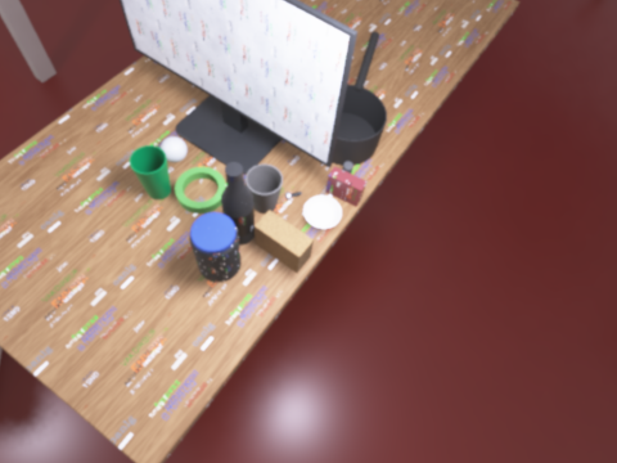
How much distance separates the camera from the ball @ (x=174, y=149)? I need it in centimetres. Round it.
104 cm

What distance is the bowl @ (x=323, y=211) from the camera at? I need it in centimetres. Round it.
105 cm

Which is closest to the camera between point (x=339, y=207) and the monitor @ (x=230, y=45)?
The monitor @ (x=230, y=45)

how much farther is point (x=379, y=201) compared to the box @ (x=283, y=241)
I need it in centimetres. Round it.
123 cm

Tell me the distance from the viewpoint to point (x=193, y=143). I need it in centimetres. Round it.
111 cm

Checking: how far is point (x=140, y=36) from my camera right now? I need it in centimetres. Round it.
106 cm

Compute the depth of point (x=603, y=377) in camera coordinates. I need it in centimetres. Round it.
184 cm

